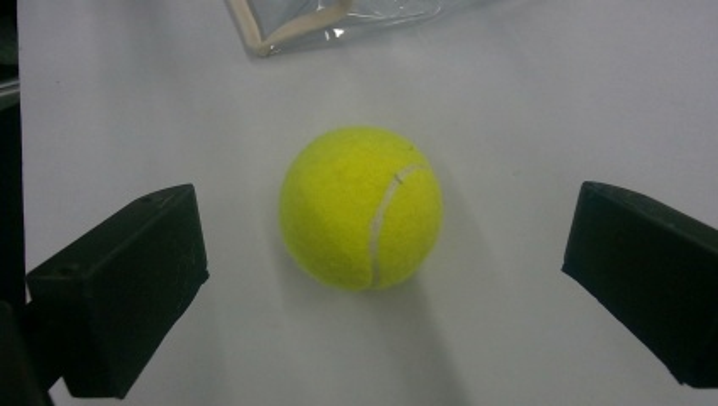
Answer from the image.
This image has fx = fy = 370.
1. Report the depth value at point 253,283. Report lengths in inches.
6.8 inches
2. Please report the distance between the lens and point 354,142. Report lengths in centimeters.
13.1 centimeters
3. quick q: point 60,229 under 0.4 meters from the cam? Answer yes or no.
Yes
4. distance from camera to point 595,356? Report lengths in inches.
6.4 inches
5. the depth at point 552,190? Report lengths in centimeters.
19.6 centimeters
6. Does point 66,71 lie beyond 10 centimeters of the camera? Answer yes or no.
Yes
